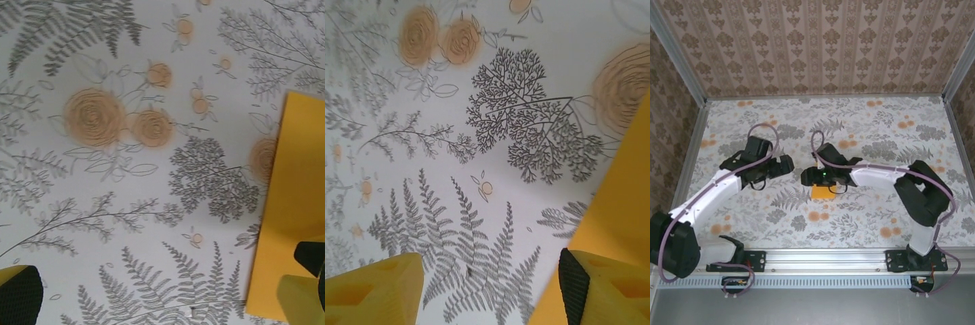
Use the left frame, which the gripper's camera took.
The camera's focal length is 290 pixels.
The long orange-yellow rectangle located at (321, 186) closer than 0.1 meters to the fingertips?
No.

